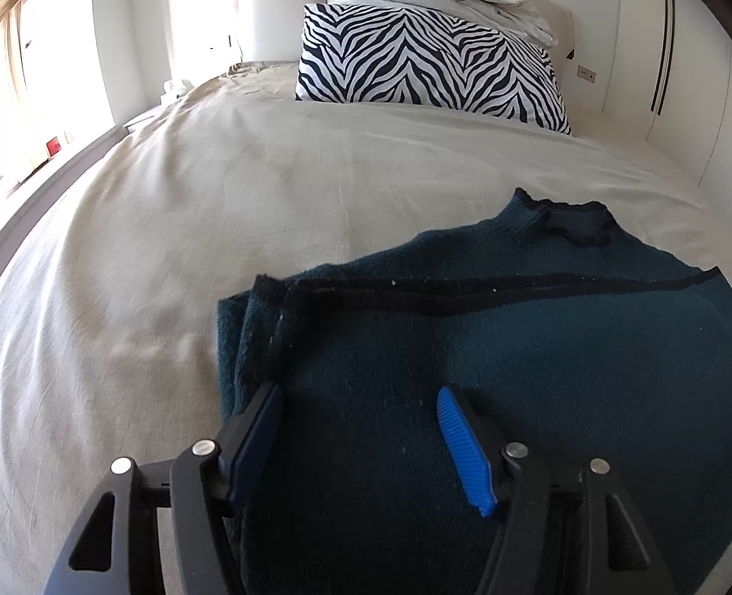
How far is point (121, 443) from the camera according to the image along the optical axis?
0.10m

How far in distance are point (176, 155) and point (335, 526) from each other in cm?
44.9

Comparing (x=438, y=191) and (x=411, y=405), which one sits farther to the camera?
(x=438, y=191)

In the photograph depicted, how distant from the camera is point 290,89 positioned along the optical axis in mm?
610

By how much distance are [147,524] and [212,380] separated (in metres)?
0.09

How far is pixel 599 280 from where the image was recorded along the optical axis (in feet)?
0.56

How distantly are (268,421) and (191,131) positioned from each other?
530 mm

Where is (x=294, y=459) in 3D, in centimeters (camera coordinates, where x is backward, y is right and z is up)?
(-10.2, -2.7, -6.1)

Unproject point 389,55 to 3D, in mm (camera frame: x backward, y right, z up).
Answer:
(-468, 51, 481)

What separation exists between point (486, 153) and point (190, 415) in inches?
15.34

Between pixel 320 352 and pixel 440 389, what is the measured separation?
55mm

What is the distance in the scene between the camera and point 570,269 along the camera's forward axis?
176mm

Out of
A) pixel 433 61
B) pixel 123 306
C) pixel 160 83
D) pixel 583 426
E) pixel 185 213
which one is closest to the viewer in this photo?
pixel 583 426

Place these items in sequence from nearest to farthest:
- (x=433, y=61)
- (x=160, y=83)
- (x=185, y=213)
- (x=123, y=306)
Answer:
(x=123, y=306) < (x=185, y=213) < (x=433, y=61) < (x=160, y=83)

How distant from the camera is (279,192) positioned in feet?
0.79

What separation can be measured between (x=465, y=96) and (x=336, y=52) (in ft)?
0.90

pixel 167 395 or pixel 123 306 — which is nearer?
pixel 167 395

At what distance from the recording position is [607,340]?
0.454ft

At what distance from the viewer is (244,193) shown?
0.794 ft

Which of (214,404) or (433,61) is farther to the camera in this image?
(433,61)

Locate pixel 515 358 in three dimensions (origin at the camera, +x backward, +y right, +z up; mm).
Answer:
(-130, 71, -28)

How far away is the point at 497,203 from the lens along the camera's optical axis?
0.788 ft

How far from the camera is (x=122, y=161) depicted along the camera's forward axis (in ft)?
1.19
